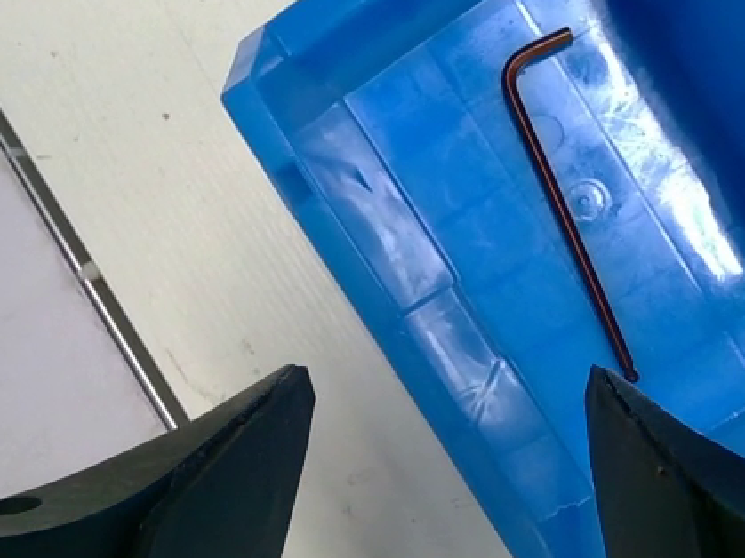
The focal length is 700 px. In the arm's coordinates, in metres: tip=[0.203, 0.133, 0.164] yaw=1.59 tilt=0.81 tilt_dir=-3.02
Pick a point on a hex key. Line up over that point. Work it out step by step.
Hex key: pixel (550, 43)
Spot straight below the gripper: (500, 319)
Gap right in the picture ≈ 0.019 m
Gap up in the picture ≈ 0.113 m
Picture right, in the arm's axes = (cos(yaw), sin(yaw)) = (cos(1.59), sin(1.59)) = (-0.019, 1.000)
Picture up, in the arm's axes = (-sin(yaw), cos(yaw)) = (-1.000, -0.019)
Move = gap right × picture right + gap up × picture up = 0.019 × (-0.019, 1.000) + 0.113 × (-1.000, -0.019) = (-0.113, 0.017) m
New position = tip + move = (0.203, 0.133) + (-0.113, 0.017) = (0.090, 0.150) m
Distance to move = √((-0.113)² + 0.017²) = 0.114 m
Lined up to begin with (within 0.02 m)? 0.114 ≥ 0.02, so no
